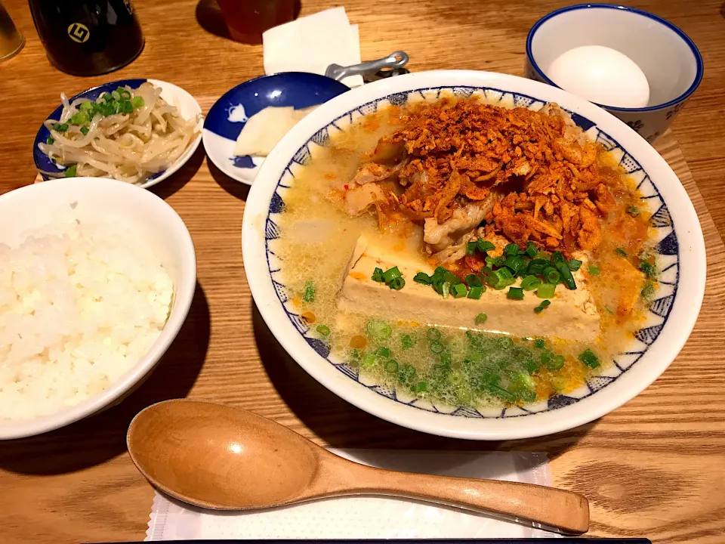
farther of the wooden spoon located at (307, 471) and the white paper napkin located at (313, 44) - the white paper napkin
deeper object, the block of tofu vs the small blue rimmed bowl located at (96, 92) - the small blue rimmed bowl
the wooden spoon located at (307, 471) real-world length - 187 mm
the block of tofu length - 111 mm
